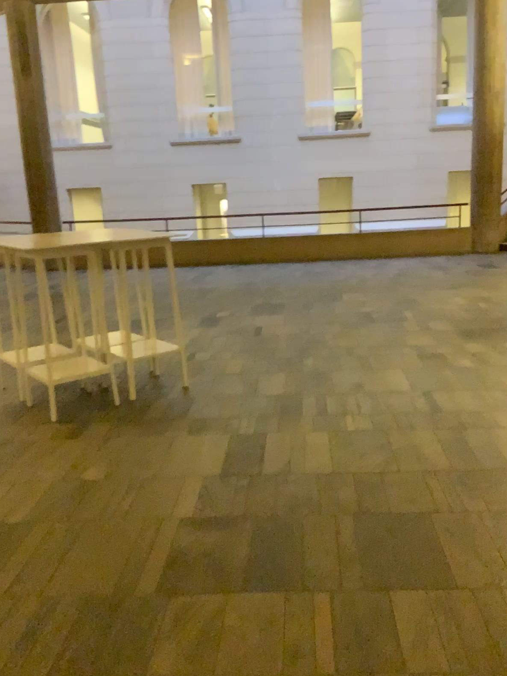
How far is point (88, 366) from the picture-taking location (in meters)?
4.89

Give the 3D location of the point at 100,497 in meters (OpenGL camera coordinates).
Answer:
(-0.77, -0.81, -3.48)

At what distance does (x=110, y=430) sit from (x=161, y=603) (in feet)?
6.43

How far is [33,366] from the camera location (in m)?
4.93

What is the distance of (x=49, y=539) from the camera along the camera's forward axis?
309 cm

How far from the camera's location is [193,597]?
2.61 m

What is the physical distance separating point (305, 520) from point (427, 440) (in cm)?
117

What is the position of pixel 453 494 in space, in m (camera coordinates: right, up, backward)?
(0.97, -0.76, -3.29)

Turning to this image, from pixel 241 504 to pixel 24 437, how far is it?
1.78 metres

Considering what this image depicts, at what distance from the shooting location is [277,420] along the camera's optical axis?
14.6 ft

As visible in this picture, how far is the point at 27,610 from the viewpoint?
260 cm

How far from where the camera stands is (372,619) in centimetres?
241

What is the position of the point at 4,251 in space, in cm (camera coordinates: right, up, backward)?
(-160, 56, -446)

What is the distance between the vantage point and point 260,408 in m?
4.68

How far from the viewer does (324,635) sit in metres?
2.34

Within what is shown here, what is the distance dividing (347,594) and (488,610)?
0.51 meters
